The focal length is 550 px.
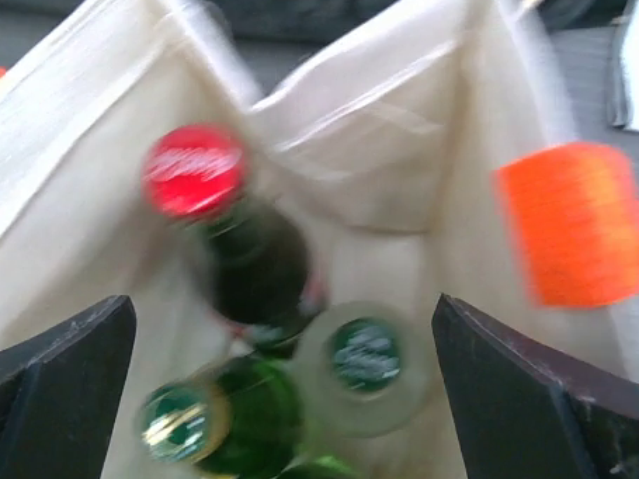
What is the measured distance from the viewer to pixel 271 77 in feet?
1.41

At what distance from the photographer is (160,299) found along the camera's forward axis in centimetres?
29.2

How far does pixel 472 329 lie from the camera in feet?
0.40

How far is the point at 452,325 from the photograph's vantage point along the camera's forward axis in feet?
0.45

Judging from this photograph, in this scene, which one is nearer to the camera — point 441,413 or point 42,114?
point 42,114

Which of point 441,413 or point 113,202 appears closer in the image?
point 113,202

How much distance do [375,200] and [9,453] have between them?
9.64 inches

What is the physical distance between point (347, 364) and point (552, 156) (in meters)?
0.10

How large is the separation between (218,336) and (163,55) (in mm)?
218

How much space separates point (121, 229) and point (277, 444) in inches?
5.20

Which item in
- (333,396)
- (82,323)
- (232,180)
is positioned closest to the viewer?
(82,323)

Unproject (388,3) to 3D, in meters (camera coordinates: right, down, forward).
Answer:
(0.041, -0.141, 0.332)

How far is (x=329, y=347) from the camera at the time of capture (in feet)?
0.68

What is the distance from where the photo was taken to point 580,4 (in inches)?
16.00

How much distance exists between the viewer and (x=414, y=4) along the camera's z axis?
14.4 cm

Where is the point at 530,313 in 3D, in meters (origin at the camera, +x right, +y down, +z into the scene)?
(0.067, 0.024, 0.178)

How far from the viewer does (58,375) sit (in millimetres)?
101

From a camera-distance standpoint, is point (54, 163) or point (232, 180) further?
point (54, 163)

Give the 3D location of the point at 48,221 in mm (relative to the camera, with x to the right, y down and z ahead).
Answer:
(-89, -6, 176)

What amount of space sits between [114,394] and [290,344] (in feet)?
0.46

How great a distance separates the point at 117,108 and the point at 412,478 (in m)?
0.24

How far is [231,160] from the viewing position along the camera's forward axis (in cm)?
14.2

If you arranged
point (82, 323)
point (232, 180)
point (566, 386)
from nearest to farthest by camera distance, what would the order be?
point (566, 386), point (82, 323), point (232, 180)
